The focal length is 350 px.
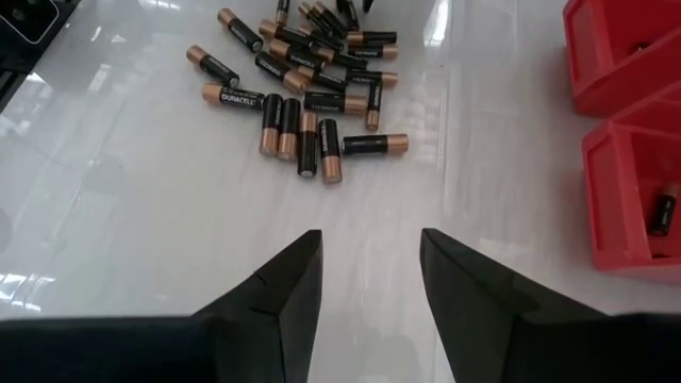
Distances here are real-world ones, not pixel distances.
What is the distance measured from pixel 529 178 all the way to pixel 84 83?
362mm

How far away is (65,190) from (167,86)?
0.354 feet

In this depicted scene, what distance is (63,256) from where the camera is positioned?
0.226 meters

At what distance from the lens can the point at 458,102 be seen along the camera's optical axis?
286mm

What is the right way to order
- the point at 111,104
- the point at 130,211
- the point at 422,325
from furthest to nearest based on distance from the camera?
the point at 111,104, the point at 130,211, the point at 422,325

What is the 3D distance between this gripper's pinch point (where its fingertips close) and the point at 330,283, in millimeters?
125

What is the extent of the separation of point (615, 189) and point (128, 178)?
32.4 centimetres

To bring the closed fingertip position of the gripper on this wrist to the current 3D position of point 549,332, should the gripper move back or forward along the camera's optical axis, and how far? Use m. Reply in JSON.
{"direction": "back", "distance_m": 0.058}

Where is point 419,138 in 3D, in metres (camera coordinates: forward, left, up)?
(0.271, -0.064, 0.039)

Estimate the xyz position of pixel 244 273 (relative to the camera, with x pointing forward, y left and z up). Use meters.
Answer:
(0.226, 0.061, -0.056)

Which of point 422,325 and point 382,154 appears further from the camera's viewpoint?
point 382,154

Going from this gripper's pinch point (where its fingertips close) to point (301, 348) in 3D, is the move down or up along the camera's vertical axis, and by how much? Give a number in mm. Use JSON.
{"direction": "down", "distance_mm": 17}

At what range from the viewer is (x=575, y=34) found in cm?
27.6

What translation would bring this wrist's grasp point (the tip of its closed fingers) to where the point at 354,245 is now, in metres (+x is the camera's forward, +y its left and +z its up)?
(0.127, -0.001, -0.020)

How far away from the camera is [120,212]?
0.784 ft

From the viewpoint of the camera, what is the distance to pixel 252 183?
251mm

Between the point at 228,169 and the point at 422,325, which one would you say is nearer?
the point at 422,325

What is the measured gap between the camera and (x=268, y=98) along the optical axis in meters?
0.265

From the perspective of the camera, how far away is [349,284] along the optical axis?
226mm

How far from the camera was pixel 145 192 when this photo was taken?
245 millimetres

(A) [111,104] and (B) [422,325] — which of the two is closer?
(B) [422,325]

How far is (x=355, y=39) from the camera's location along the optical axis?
0.299 metres

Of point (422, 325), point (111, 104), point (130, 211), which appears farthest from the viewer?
point (111, 104)

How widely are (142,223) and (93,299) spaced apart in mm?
54

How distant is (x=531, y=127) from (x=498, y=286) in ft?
0.836

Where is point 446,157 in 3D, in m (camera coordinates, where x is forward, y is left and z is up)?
(0.265, -0.083, 0.024)

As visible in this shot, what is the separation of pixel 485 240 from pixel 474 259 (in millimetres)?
175
